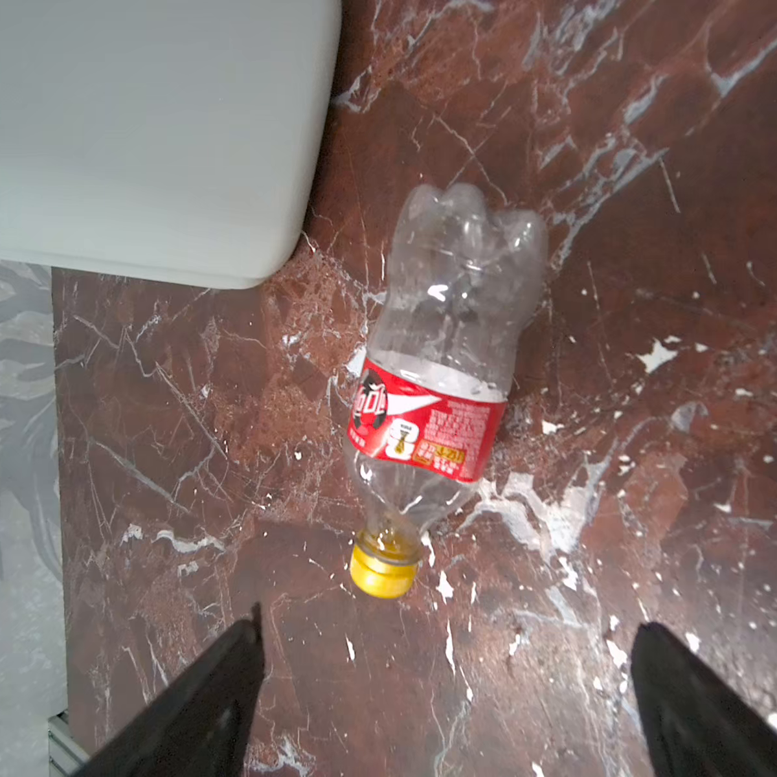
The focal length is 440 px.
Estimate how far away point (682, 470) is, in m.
0.161
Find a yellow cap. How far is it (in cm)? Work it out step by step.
Location: (381, 578)
Edges: (349, 565), (411, 585)
Span in the image = sqrt((411 - 349)^2 + (585 - 565)^2) = 65 px
Real span ≈ 2.8 cm
Depth = focal length * real span / span in the image = 440 * 2.8 / 65 = 19.0 cm
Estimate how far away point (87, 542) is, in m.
0.502
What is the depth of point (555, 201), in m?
0.189
